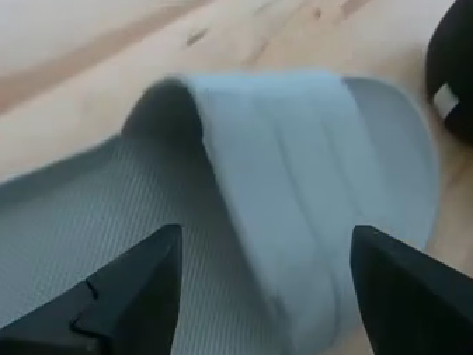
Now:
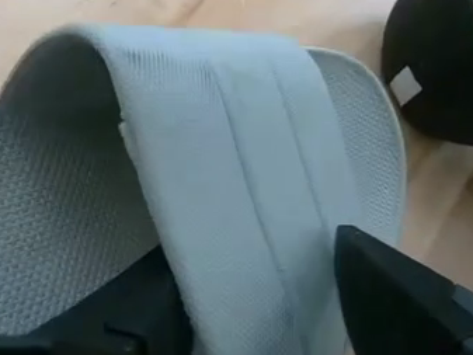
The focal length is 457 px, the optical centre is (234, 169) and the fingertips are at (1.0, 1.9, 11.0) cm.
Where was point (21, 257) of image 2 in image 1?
[139, 233]
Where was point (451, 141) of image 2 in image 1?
out of view
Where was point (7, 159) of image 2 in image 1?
[129, 167]
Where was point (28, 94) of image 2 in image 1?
[144, 122]
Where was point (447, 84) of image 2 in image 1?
out of view
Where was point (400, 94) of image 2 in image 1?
[441, 108]
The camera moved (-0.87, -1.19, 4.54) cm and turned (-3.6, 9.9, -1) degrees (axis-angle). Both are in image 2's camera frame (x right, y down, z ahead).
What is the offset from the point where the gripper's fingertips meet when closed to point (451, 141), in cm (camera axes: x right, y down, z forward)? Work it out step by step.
In image 1: out of view, so can't triangulate
Estimated depth ≈ 21.3 cm
Right of the camera = (x - centre x) · depth / focal length = (451 - 234) · 21.3 / 457 = 10.1 cm
Down from the camera = (y - centre y) · depth / focal length = (141 - 169) · 21.3 / 457 = -1.3 cm
Offset = (right, down, depth) - fingertips = (10.1, -1.3, 21.3) - (1.0, 1.9, 11.0) = (9.1, -3.2, 10.3) cm
Would closing now pinch that exact spot? no
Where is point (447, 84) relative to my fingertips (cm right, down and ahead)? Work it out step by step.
In image 1: out of view, so can't triangulate
Estimated depth ≈ 18.5 cm
Right of the camera = (x - centre x) · depth / focal length = (447 - 234) · 18.5 / 457 = 8.6 cm
Down from the camera = (y - centre y) · depth / focal length = (84 - 169) · 18.5 / 457 = -3.4 cm
Offset = (right, down, depth) - fingertips = (8.6, -3.4, 18.5) - (1.0, 1.9, 11.0) = (7.6, -5.3, 7.5) cm
Would closing now pinch that exact spot? no
